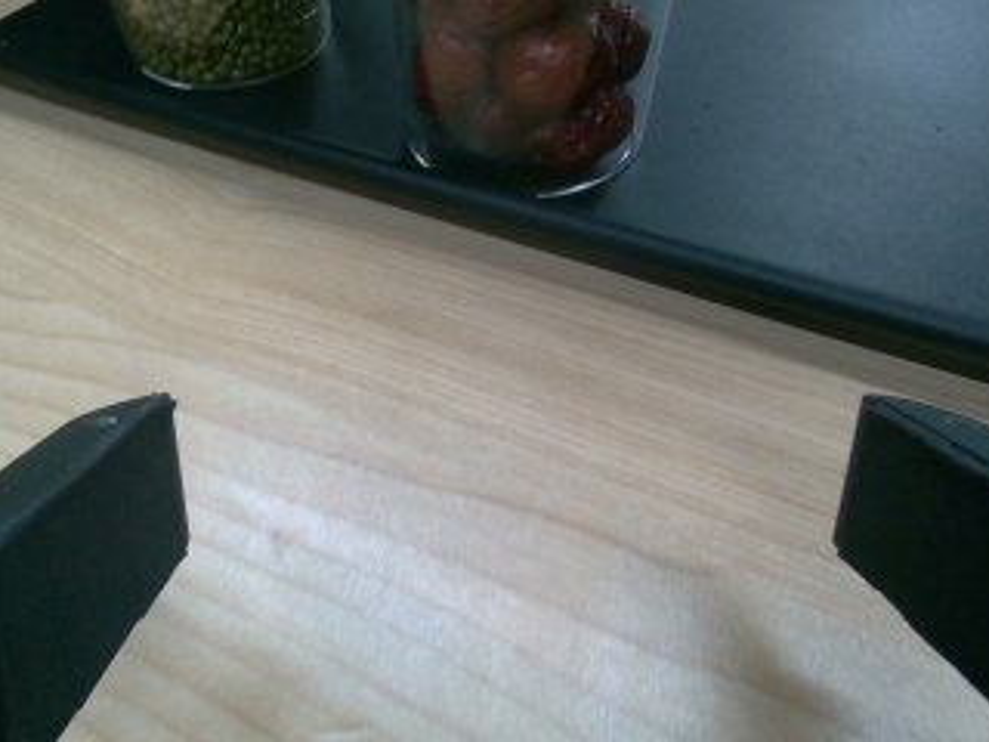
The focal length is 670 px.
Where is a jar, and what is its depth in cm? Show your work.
Location: (202, 41)
Endpoints: (128, 44), (322, 44)
Apparent size = 322 - 128 = 194 px
Real size ≈ 5.8 cm
Depth = focal length * real size / apparent size = 670 * 5.8 / 194 = 20.0 cm
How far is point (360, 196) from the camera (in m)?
0.18
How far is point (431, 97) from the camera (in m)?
0.16
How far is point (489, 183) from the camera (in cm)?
17.0
